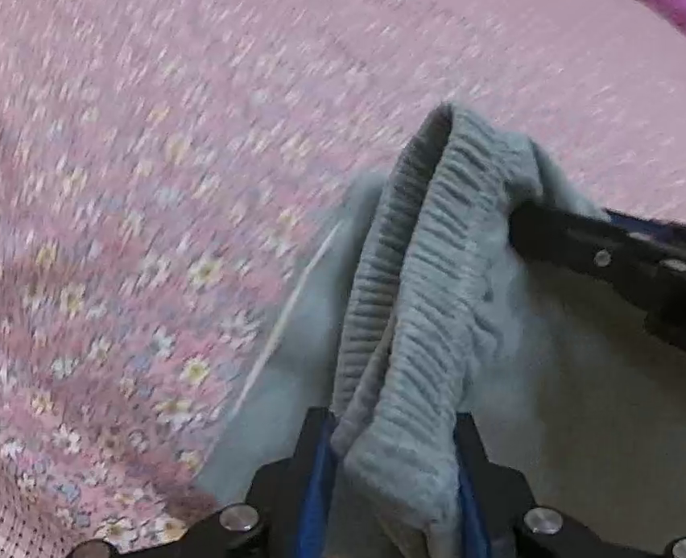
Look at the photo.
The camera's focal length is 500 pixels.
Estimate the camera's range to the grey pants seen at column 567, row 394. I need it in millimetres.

142 millimetres

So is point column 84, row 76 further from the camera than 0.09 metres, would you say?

Yes

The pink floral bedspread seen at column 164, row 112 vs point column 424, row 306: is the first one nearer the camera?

No

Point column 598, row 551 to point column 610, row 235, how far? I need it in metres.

0.098 metres

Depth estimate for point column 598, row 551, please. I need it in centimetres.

6.0 centimetres

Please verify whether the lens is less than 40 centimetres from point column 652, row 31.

No

